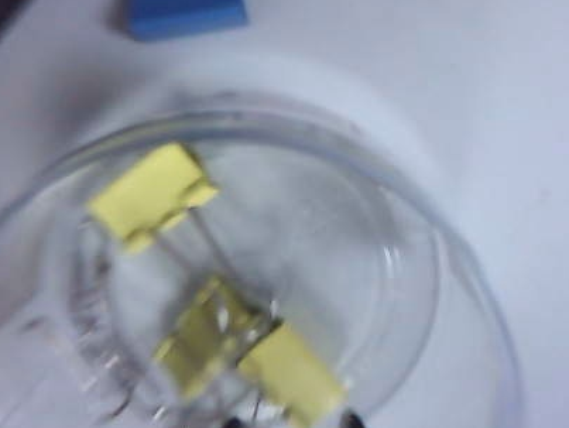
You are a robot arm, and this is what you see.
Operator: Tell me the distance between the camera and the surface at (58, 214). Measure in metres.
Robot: 0.163 m
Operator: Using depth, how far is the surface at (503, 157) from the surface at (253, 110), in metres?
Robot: 0.064 m
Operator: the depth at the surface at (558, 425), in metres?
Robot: 0.176 m
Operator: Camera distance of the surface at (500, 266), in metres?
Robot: 0.165 m
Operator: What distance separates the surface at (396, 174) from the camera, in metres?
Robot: 0.159 m
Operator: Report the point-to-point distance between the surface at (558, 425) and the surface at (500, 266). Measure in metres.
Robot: 0.051 m
